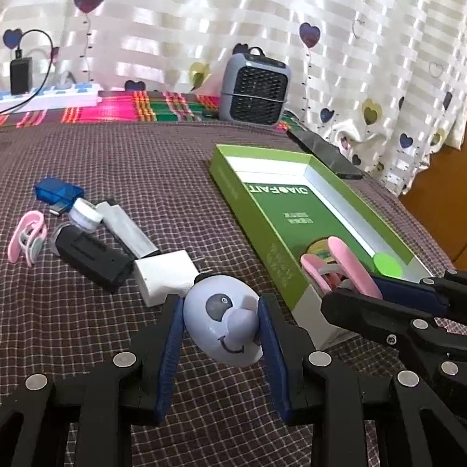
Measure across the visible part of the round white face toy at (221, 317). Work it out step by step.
Physical size ≈ 3.9 cm
Edges: (218, 274), (225, 365)
Size in pixels = √((225 - 218)² + (365 - 274)²) = 91 px
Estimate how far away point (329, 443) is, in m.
0.047
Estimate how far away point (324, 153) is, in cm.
47.8
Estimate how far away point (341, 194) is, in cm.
34.0
